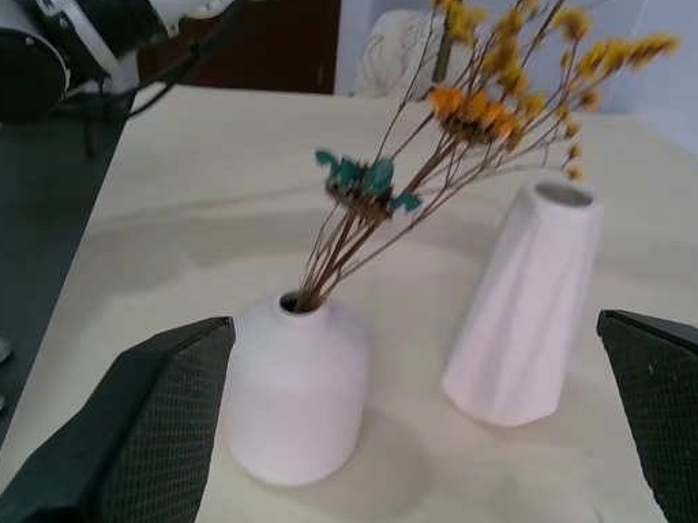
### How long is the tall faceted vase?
Roughly 14.7 cm.

